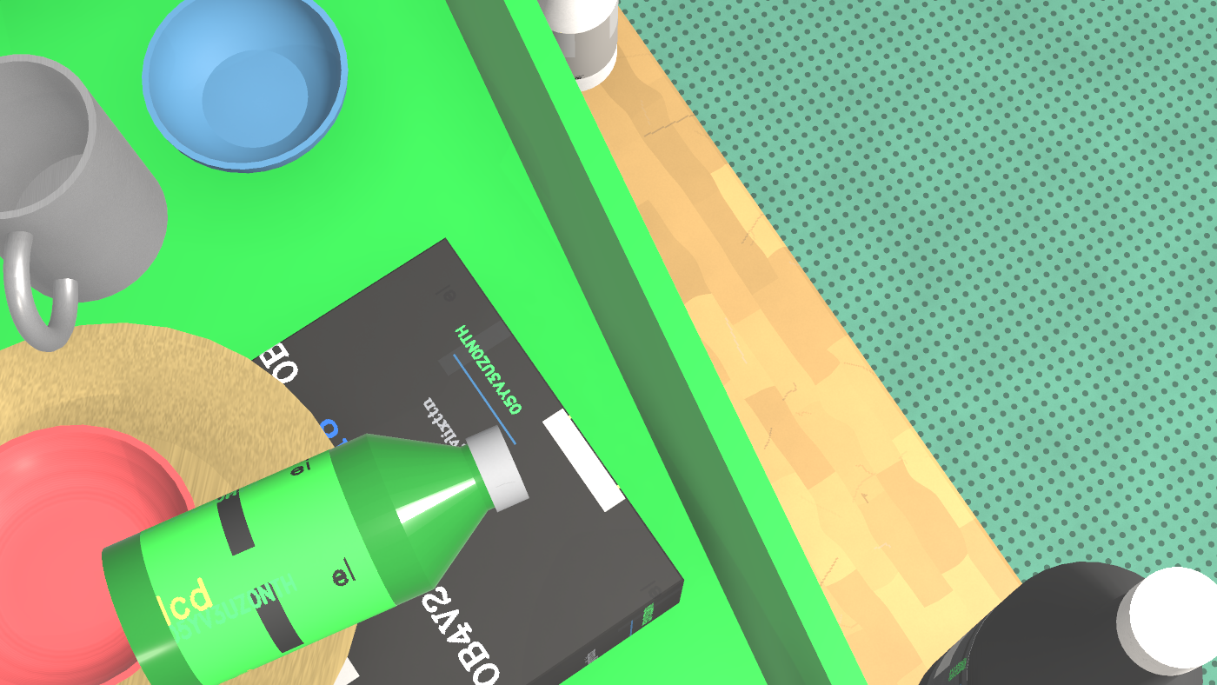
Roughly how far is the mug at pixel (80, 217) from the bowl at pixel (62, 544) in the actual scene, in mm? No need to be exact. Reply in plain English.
Between the mug at pixel (80, 217) and the bowl at pixel (62, 544), the distance is 134 millimetres.
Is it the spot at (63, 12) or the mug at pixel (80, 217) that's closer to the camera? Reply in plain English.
Depth-wise, of the spot at (63, 12) and the mug at pixel (80, 217), the nearer is the mug at pixel (80, 217).
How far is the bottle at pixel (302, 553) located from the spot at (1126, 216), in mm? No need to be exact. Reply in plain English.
The straight-line distance between the bottle at pixel (302, 553) and the spot at (1126, 216) is 1125 millimetres.
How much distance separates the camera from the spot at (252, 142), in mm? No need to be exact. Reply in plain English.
From the lens, the spot at (252, 142) is about 982 millimetres away.
